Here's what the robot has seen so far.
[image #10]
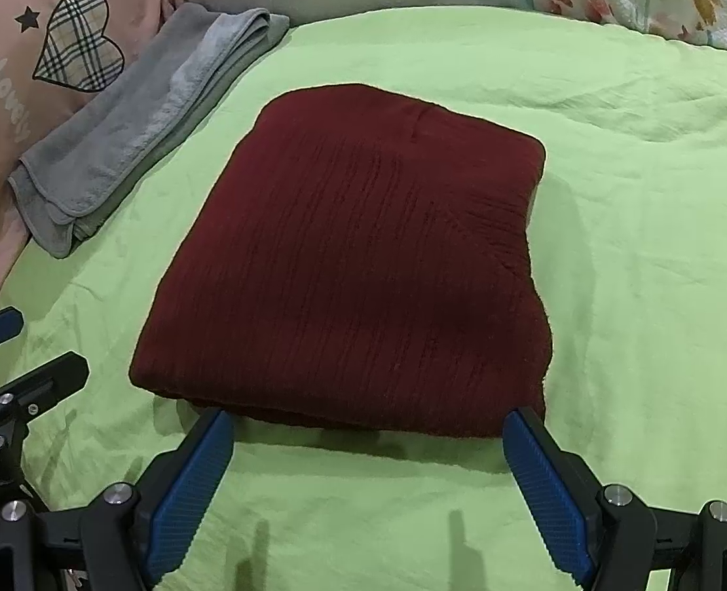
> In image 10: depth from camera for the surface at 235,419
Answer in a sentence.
It's 22.5 centimeters away.
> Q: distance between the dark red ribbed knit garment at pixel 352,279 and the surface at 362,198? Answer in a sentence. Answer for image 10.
I get 5.0 centimeters.
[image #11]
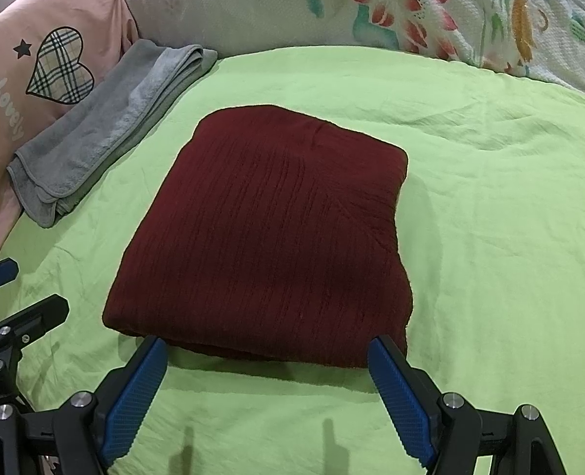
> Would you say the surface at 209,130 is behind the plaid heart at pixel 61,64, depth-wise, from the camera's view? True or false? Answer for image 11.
False
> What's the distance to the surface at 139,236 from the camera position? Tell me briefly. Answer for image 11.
Estimated at 22.3 centimeters.
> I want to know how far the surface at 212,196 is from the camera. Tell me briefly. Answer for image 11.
Approximately 22.4 centimeters.
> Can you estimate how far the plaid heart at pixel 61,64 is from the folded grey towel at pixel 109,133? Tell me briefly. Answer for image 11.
roughly 26.2 centimeters
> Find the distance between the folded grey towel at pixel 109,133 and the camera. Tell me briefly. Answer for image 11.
45.0 centimeters or so.
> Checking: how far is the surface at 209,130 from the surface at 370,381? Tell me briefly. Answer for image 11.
Around 27.1 centimeters.
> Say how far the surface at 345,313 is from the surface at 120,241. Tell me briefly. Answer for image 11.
Somewhere around 28.2 centimeters.
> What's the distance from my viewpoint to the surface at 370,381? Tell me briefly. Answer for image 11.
Approximately 18.5 centimeters.
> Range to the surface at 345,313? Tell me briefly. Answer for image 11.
18.1 centimeters from the camera.
